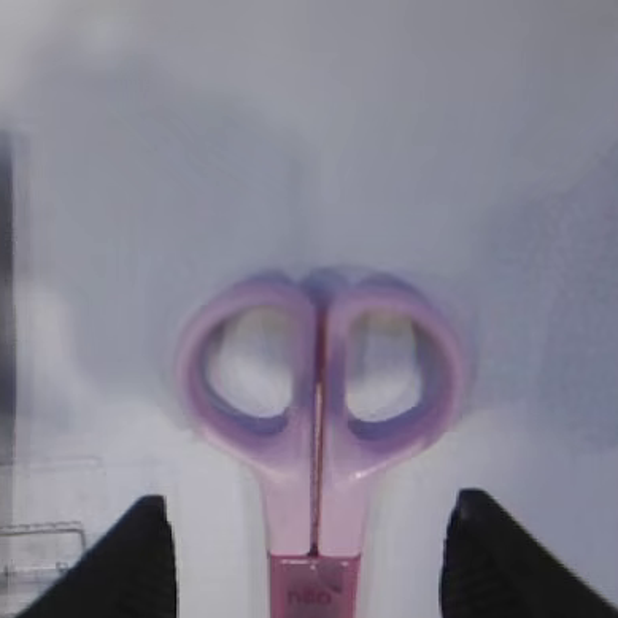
how far till the fingertips are even with the scissors 3.0 cm
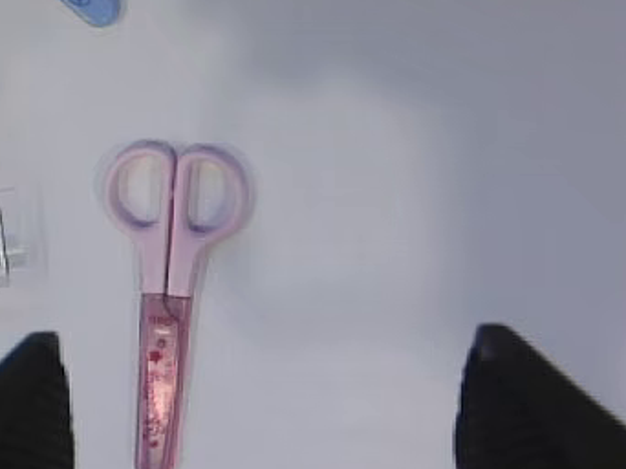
how far till the fingertips are even with the pink scissors 18.9 cm
